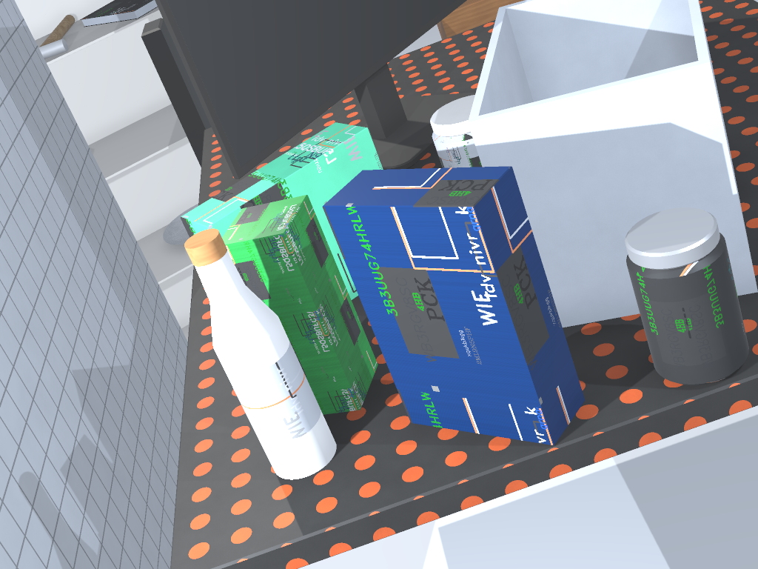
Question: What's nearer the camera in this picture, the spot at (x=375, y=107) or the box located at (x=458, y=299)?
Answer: the box located at (x=458, y=299)

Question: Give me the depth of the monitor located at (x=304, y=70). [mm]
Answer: around 1420 mm

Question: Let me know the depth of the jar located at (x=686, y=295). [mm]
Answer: around 843 mm

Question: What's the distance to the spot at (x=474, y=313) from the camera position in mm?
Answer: around 849 mm

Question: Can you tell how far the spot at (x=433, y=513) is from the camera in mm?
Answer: around 902 mm

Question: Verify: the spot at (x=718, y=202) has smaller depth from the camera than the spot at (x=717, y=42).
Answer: yep

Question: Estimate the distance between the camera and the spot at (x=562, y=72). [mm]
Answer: around 1201 mm

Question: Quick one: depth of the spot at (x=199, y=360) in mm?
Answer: around 1214 mm

